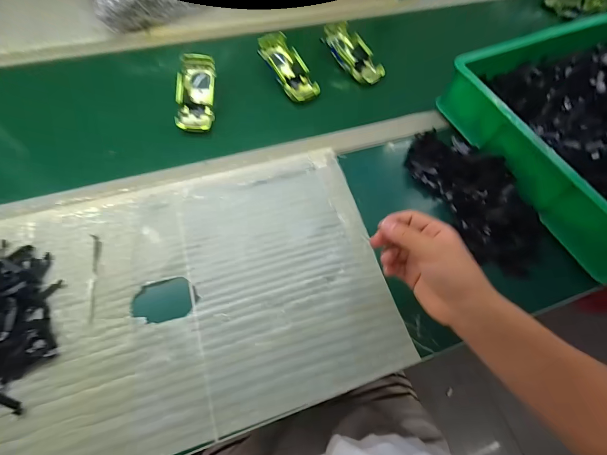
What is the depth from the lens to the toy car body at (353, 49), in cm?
52.5
